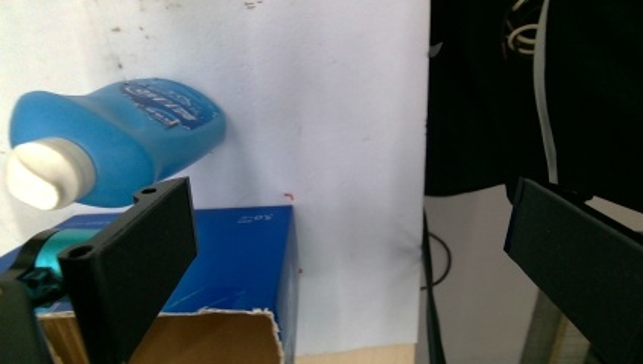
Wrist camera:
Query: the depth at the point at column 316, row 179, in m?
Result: 0.352 m
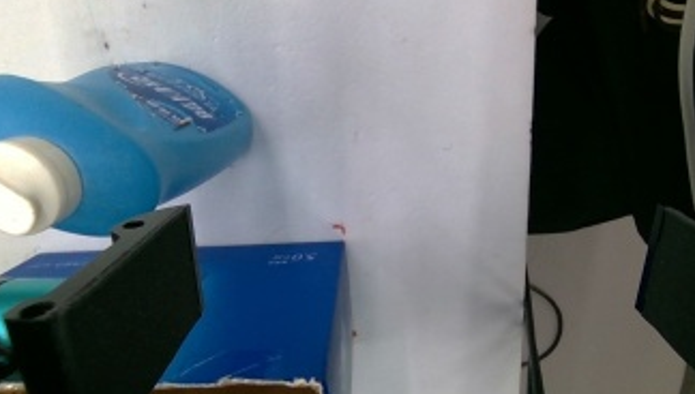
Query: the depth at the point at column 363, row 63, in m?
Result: 0.326 m
